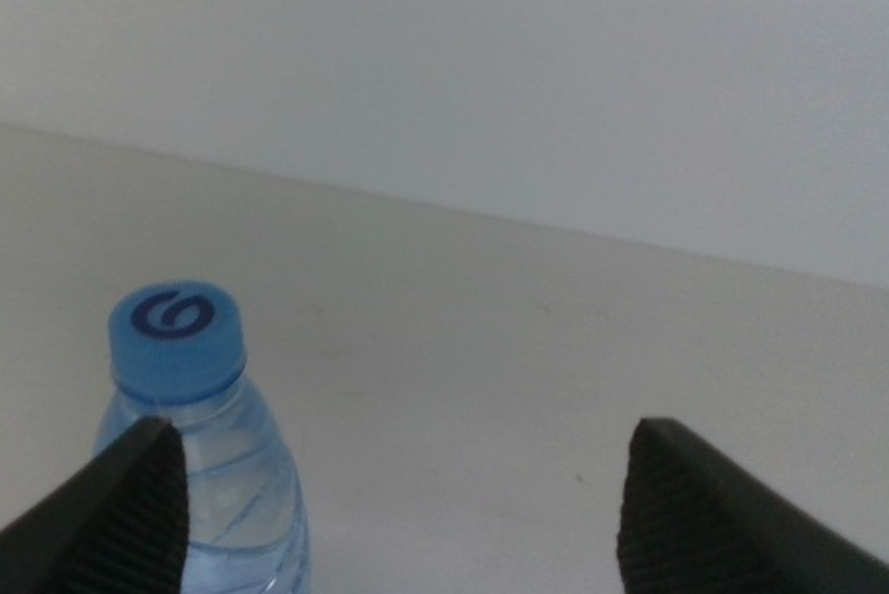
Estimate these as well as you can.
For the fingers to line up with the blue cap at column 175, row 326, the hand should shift 5.2 centimetres left.
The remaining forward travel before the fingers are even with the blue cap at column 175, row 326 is 9.3 centimetres.
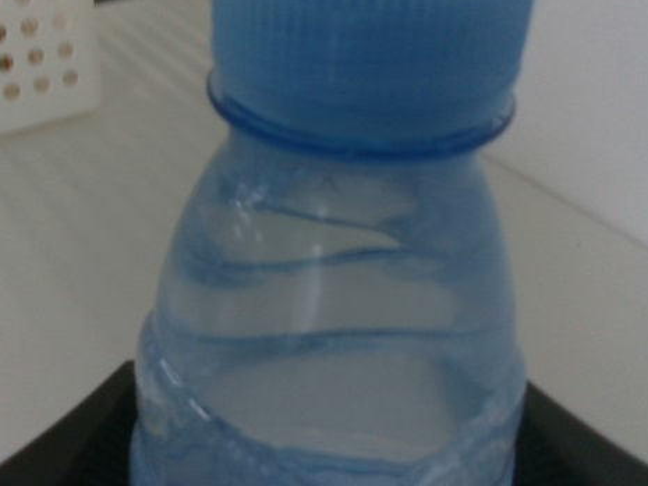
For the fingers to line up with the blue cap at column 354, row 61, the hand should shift 3.8 centimetres right.
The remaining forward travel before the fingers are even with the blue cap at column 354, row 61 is 28.1 centimetres.
